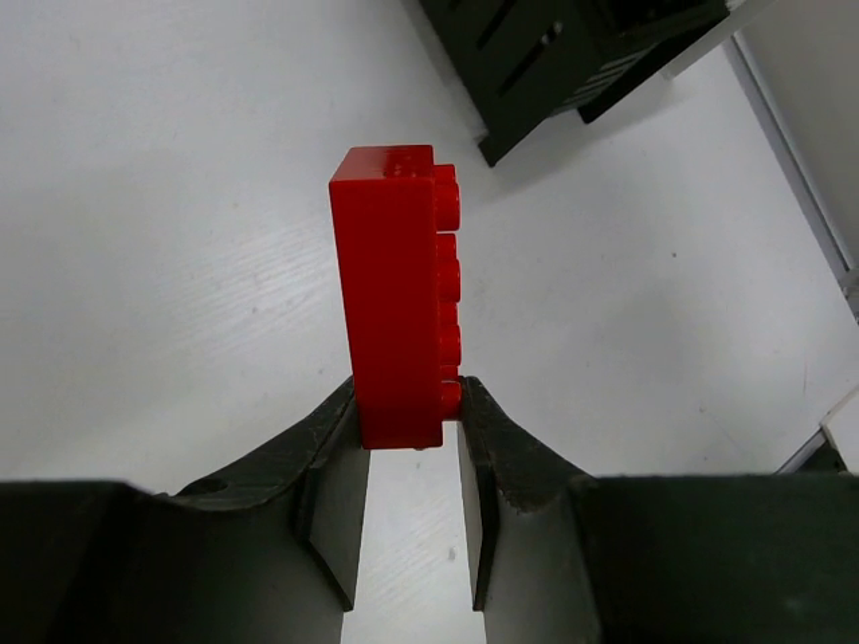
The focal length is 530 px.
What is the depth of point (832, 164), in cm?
52.6
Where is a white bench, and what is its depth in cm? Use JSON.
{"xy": [161, 201], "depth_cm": 29.8}
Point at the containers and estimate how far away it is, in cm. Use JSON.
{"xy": [564, 54], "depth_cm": 27.8}
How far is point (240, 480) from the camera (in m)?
0.076
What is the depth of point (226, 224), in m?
0.309
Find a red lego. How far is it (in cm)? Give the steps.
Position in the image: (396, 295)
Edges: (343, 299), (459, 295)
Span in the image = √((459 - 343)² + (299 - 295)²) = 116 px
Real span ≈ 2.4 cm
Distance = focal length × real span / span in the image = 530 × 2.4 / 116 = 11.0 cm
